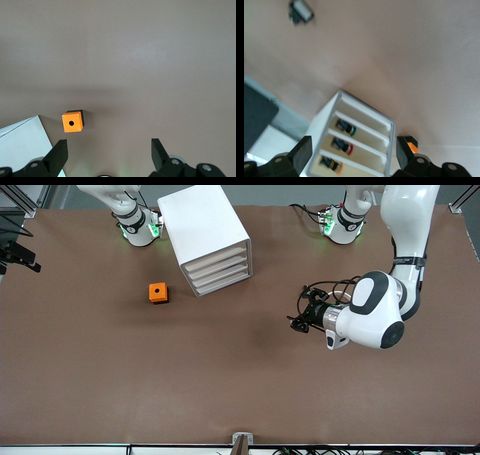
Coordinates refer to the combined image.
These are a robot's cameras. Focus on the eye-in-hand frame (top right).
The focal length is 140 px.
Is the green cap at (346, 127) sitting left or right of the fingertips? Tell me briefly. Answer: The green cap at (346, 127)? left.
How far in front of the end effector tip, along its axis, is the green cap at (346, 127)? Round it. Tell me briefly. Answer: The green cap at (346, 127) is 14 inches ahead.
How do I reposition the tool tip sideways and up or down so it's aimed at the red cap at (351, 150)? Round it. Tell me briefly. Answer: Translate 1 inch left and 7 inches down.
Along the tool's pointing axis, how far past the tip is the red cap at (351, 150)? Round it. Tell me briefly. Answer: Around 13 inches to go.
